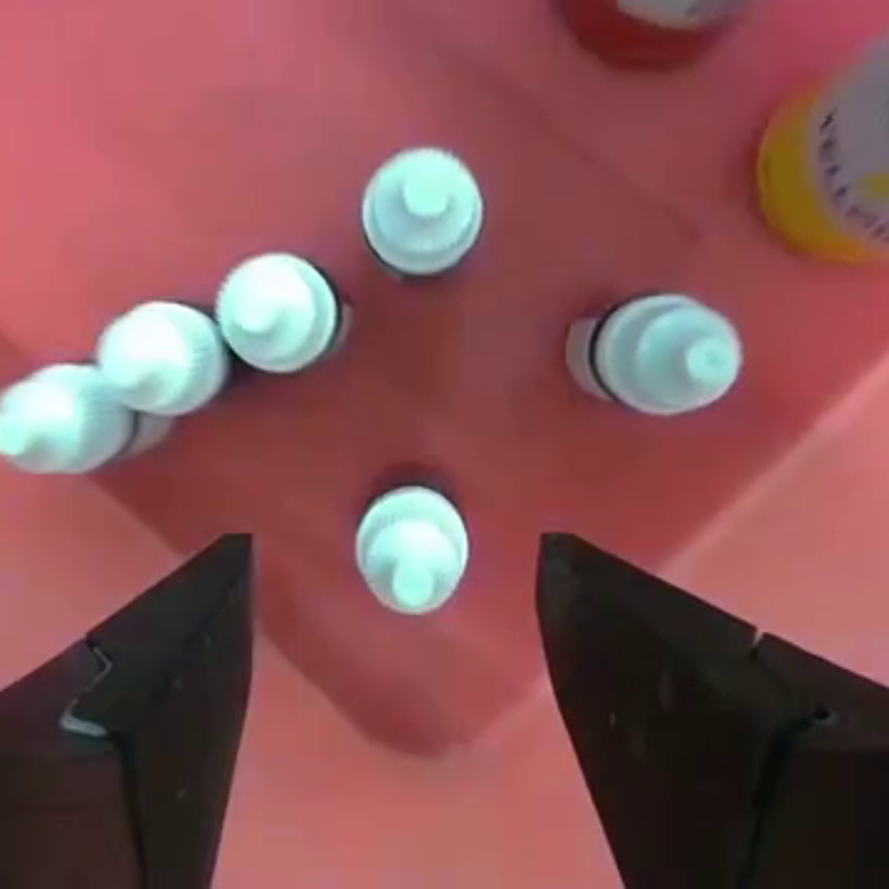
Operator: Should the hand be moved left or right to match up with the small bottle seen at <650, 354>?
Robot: Right.
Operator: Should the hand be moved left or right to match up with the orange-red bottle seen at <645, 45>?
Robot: Right.
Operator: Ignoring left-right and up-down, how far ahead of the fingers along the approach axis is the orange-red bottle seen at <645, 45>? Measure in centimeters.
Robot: Approx. 5.4 cm.
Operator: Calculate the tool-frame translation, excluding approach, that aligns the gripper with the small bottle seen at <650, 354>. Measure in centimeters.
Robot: 3.3 cm to the right, then 2.8 cm up.
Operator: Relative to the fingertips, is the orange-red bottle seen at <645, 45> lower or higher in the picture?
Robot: Higher.
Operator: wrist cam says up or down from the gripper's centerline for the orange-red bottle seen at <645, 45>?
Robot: Up.
